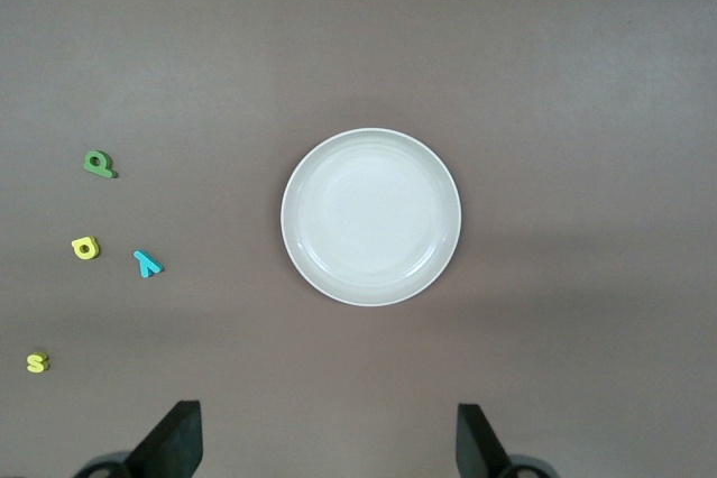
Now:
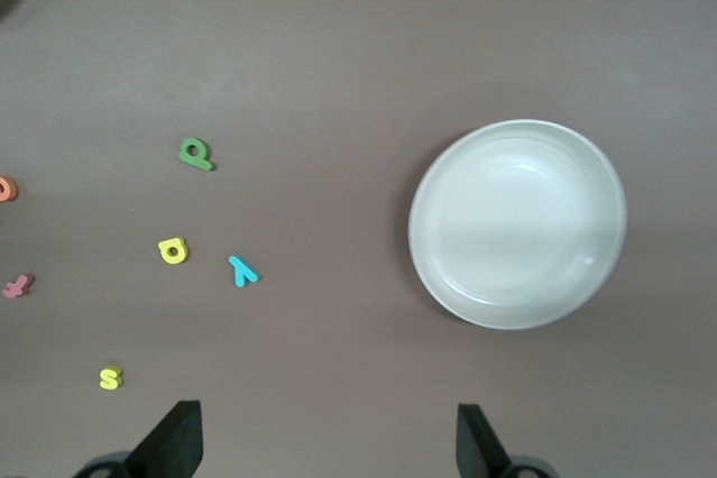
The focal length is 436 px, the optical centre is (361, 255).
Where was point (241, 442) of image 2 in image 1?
[158, 415]
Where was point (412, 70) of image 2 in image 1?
[277, 88]
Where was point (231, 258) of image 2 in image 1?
[136, 253]
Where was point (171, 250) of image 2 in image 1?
[83, 248]
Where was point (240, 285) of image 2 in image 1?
[145, 276]
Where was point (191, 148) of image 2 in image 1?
[94, 159]
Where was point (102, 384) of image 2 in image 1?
[30, 368]
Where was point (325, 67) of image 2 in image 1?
[204, 88]
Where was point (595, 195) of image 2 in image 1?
[437, 190]
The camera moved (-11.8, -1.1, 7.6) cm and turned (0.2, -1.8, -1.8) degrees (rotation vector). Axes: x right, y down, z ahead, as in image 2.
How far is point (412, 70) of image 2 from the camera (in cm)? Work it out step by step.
Same point in image 1: (277, 88)
Lens distortion: small
With the camera's turn undone = (277, 88) rotated by (-0.2, 1.8, 1.8) degrees = (296, 88)
Shift in x = 296 − 412 = -116 px
Pixels from centre = 296 − 361 = -65 px
Depth = (focal length × move right − pixels from centre × move ahead) ÷ shift = (436 × (-11.8) − (-65) × 7.6) ÷ (-116) = (-5144.8 − (-494)) ÷ (-116) = -4650.8 ÷ (-116) = 40.1 cm
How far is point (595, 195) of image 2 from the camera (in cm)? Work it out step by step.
Same point in image 1: (437, 190)
Lens distortion: small
With the camera's turn undone = (437, 190) rotated by (-0.2, 1.8, 1.8) degrees = (453, 194)
Shift in x = 453 − 595 = -142 px
Pixels from centre = 453 − 361 = 92 px
Depth = (focal length × move right − pixels from centre × move ahead) ÷ shift = (436 × (-11.8) − 92 × 7.6) ÷ (-142) = (-5144.8 − 699.2) ÷ (-142) = -5844 ÷ (-142) = 41.2 cm
